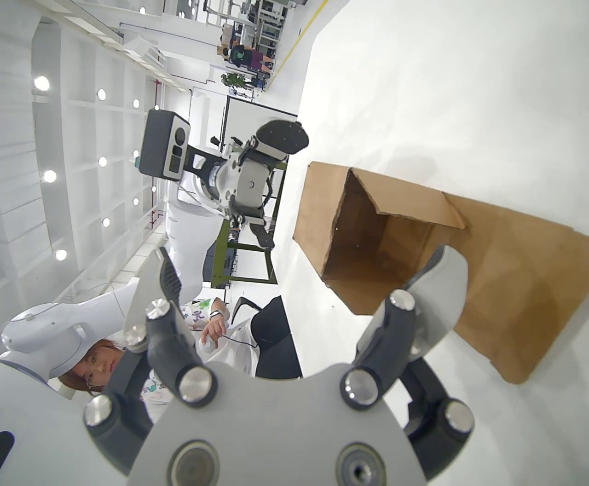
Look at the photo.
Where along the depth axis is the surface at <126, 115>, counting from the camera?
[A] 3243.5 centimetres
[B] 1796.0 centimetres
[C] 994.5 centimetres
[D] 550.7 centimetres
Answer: D
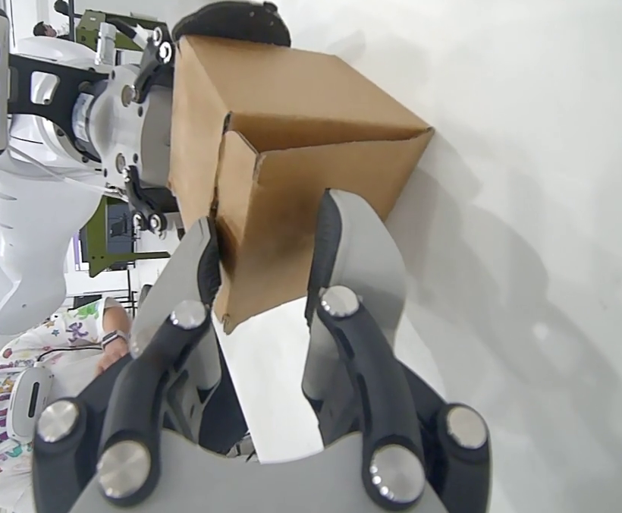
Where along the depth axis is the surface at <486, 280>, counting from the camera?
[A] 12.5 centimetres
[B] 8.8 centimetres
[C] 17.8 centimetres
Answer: A
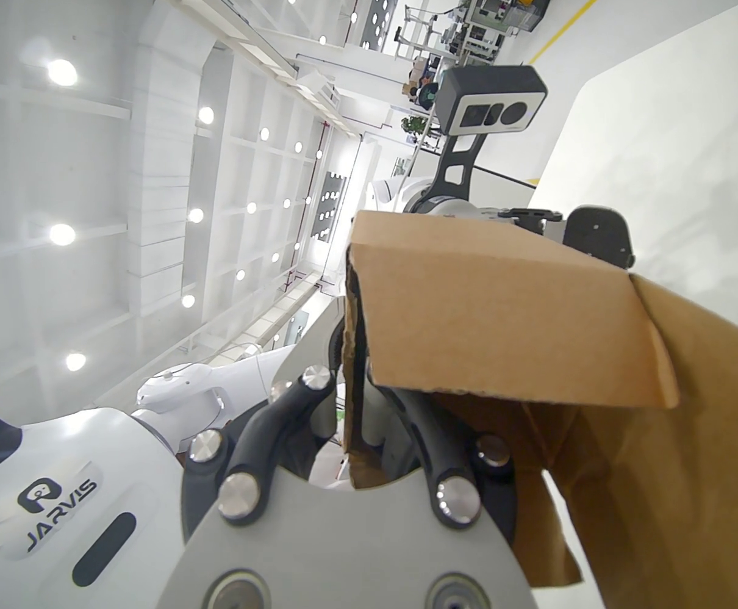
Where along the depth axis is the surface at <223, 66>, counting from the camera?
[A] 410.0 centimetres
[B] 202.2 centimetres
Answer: A
